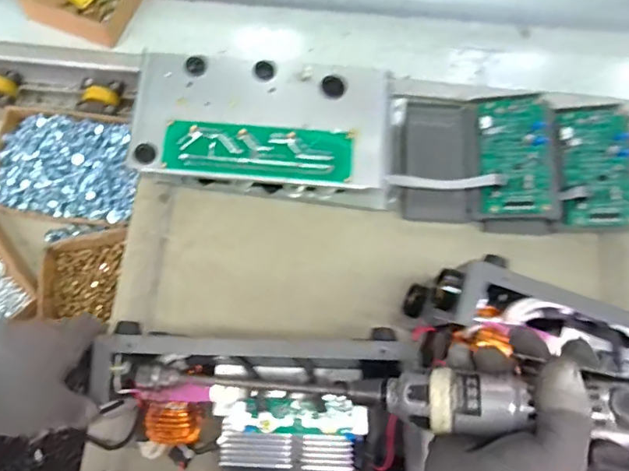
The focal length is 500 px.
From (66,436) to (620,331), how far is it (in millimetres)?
590

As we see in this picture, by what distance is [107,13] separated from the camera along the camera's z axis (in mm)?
647

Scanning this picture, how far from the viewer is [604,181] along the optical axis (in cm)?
59.8

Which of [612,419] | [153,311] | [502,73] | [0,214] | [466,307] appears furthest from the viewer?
[502,73]

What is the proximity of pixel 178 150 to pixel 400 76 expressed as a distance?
0.310 m

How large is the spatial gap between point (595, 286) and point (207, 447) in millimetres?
459

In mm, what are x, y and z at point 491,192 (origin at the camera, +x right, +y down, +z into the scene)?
(196, -48, 595)

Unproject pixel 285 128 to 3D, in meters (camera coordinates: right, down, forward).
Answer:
(-0.036, -0.119, 0.557)

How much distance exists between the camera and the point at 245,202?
0.589m

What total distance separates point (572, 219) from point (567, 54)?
25.5 cm

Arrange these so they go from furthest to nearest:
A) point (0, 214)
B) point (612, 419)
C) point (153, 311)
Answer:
point (0, 214) → point (153, 311) → point (612, 419)

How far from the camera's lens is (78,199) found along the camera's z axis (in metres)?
0.631

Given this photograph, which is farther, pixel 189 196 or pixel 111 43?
pixel 111 43

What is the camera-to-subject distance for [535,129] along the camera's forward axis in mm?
591

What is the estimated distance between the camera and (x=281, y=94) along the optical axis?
1.882 ft

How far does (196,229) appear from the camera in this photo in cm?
57.7

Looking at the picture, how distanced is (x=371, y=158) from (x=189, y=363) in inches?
11.65

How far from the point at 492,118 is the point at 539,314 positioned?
9.93 inches

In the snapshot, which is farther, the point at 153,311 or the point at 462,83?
the point at 462,83

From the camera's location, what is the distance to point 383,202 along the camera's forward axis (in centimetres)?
60.0

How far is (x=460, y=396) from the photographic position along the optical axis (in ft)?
1.028

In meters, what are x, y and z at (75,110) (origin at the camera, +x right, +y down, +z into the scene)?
(-0.329, -0.172, 0.651)

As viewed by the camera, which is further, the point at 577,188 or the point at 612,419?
the point at 577,188
